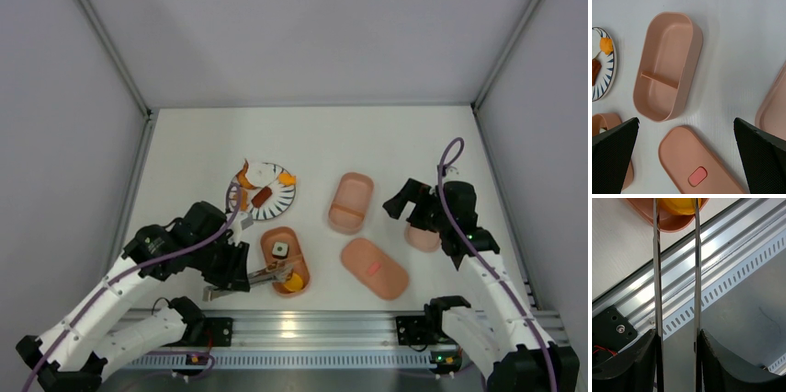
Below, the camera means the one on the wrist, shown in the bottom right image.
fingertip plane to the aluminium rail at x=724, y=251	21 cm.
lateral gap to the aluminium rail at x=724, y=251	8 cm to the right.
